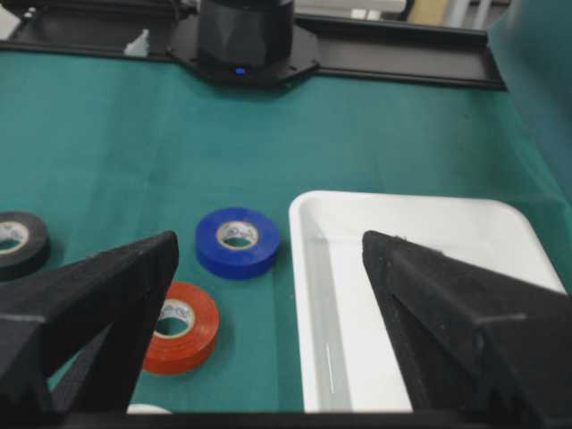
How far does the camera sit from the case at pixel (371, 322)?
About 19 in.
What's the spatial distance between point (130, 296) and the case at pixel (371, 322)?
About 15 in.
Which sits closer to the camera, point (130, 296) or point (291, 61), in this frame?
Point (130, 296).
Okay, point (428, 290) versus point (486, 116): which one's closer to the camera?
Point (428, 290).
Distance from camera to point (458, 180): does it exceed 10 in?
Yes.
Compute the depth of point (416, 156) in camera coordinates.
About 26 in.
